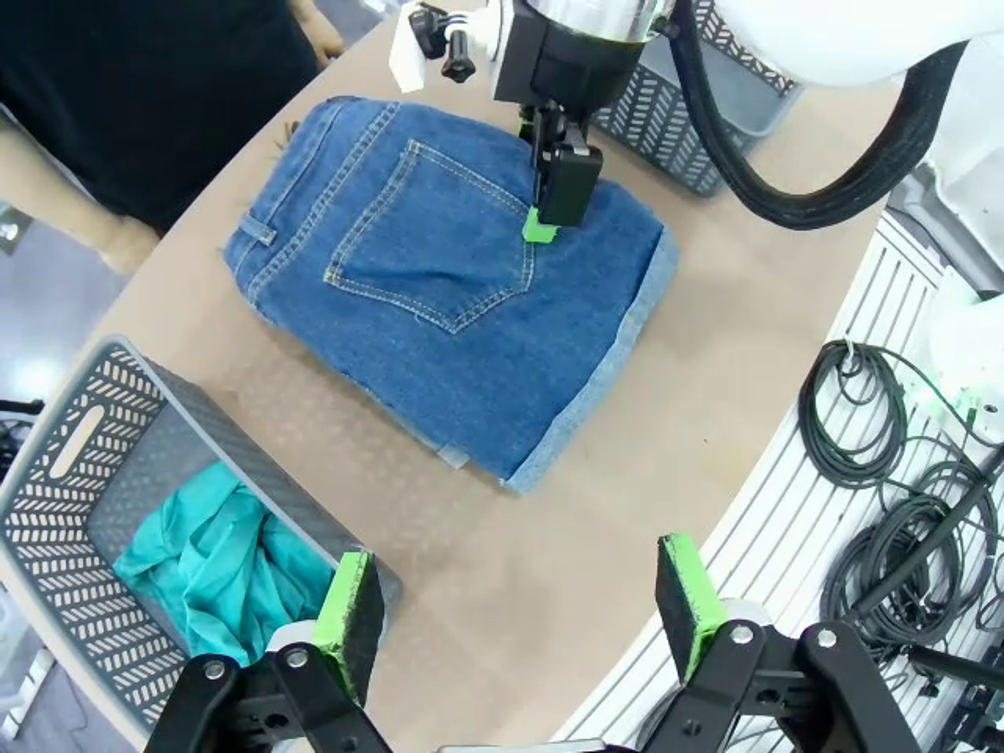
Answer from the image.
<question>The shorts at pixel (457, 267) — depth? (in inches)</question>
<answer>15.3</answer>
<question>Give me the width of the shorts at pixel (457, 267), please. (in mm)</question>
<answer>215</answer>
